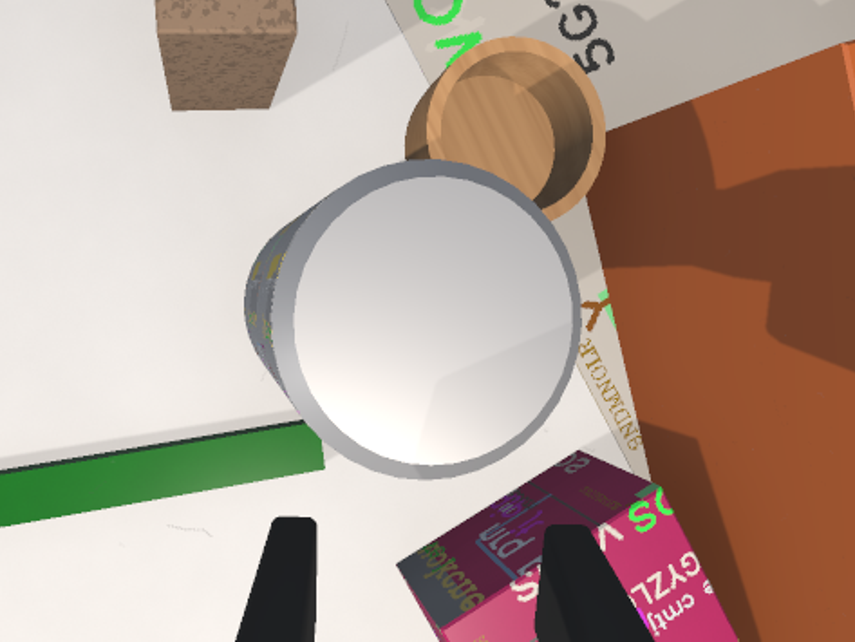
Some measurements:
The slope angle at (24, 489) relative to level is 0°.
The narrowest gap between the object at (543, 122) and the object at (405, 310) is 1.3 centimetres.
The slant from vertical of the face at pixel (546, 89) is 2°.
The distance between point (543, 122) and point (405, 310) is 15.2 centimetres.
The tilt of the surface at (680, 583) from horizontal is 0°.
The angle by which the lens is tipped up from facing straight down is 16°.
